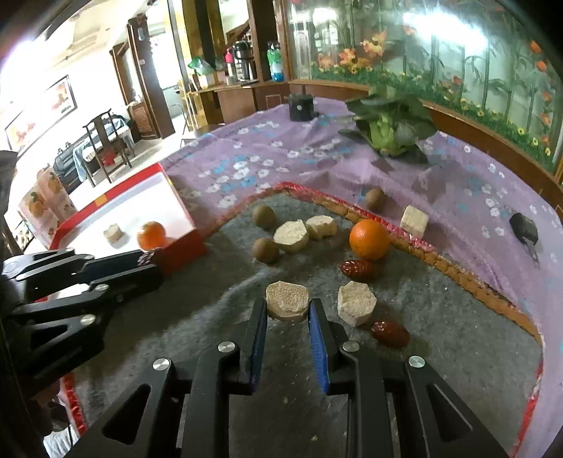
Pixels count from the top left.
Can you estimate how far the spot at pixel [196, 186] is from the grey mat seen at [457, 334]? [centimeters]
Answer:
37.0cm.
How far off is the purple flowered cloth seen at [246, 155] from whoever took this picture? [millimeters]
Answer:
347mm.
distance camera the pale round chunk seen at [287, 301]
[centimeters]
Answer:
11.8cm.
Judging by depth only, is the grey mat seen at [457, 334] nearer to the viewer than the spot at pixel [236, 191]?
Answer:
Yes.
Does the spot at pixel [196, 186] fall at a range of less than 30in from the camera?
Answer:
Yes.
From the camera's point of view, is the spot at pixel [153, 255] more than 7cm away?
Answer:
Yes.
